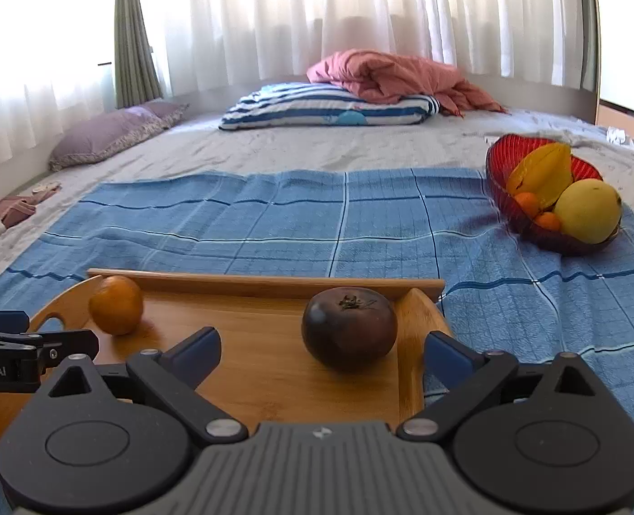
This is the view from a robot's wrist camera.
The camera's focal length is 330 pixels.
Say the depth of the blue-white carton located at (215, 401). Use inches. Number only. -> No blue-white carton visible
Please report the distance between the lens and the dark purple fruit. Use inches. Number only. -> 8.1
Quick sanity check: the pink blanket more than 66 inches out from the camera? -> No
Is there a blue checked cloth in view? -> Yes
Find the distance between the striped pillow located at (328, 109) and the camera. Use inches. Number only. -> 37.2
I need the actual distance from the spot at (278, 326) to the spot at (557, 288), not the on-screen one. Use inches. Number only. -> 10.2
